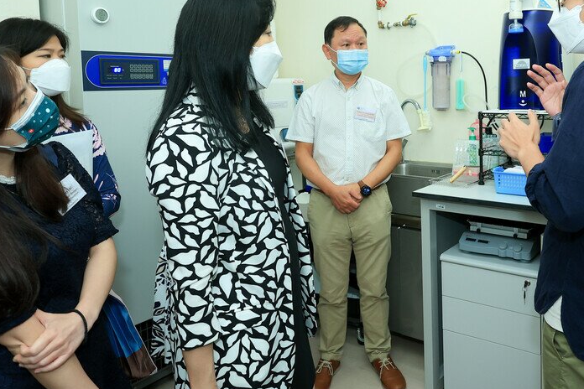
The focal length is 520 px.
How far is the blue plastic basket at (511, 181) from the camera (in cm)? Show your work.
Opposite edges: (494, 180), (526, 180)
Real size ≈ 13.0 cm
Apparent size = 526 - 494 = 32 px
Distance from the camera = focal length * real size / apparent size = 520 * 13.0 / 32 = 211.2 cm
